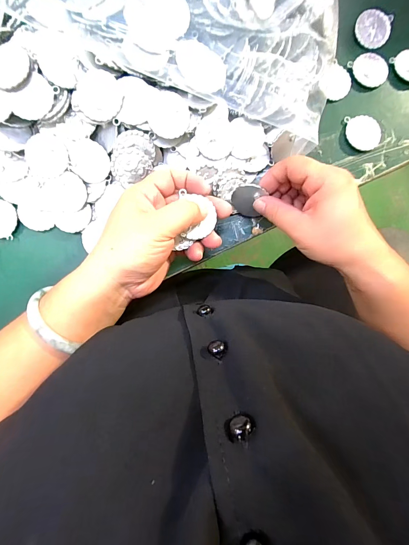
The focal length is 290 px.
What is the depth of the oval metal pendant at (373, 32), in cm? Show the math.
Opposite edges: (373, 8), (373, 50)
True span ≈ 4.4 cm
Span in pixels = 50 − 8 = 42 px
Depth = focal length × true span ÷ span in pixels = 290 × 4.4 ÷ 42 = 30.4 cm
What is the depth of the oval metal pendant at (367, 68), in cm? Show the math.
Opposite edges: (351, 70), (388, 70)
True span ≈ 3.9 cm
Span in pixels = 388 − 351 = 37 px
Depth = focal length × true span ÷ span in pixels = 290 × 3.9 ÷ 37 = 30.6 cm
